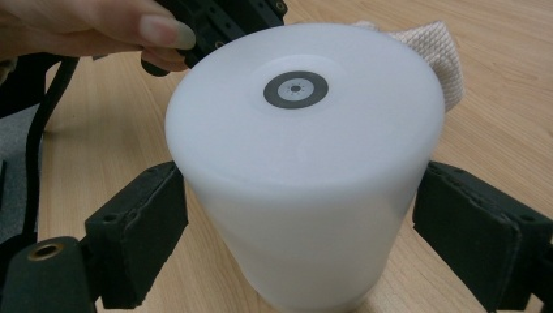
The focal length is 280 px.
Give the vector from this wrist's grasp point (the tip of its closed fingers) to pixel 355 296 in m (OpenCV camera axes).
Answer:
(0.024, 0.049, 0.003)

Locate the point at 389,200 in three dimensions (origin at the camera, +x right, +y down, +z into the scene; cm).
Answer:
(2.6, 1.0, 6.4)

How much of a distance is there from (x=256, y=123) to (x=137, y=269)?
0.04 meters

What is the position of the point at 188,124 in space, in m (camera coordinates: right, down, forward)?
(-0.022, -0.008, 0.071)

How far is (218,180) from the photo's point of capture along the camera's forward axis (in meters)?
0.06

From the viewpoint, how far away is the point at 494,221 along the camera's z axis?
0.06 m

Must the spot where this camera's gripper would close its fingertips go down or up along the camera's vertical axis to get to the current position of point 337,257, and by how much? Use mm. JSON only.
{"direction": "down", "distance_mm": 19}

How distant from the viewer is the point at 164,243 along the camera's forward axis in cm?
7.8

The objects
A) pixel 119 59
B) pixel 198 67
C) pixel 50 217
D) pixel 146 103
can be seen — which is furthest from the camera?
pixel 119 59

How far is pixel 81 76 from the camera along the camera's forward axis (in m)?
0.36

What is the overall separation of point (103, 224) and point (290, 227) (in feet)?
0.13

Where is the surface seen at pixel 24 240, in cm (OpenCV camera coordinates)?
(-26.4, 8.7, 29.5)

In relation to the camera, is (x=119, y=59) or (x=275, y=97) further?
(x=119, y=59)

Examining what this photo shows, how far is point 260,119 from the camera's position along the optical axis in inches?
2.69

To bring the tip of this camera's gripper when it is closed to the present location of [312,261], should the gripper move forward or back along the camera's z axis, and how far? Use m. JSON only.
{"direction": "back", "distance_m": 0.035}

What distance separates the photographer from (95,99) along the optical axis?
1.056 feet

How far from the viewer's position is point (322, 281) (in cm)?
8.9

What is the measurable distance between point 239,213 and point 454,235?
2.31 inches

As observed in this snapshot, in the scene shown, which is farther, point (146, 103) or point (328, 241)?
point (146, 103)

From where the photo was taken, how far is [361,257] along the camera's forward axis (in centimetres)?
8.3

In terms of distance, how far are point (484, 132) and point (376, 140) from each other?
203mm

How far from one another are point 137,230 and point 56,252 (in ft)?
0.05

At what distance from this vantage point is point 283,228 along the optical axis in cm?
6.5

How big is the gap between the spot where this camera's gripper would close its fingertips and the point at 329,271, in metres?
0.04

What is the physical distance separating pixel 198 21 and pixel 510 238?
13.5 cm

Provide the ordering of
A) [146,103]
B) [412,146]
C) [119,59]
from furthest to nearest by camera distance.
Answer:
[119,59] > [146,103] > [412,146]

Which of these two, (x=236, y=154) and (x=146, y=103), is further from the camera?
(x=146, y=103)
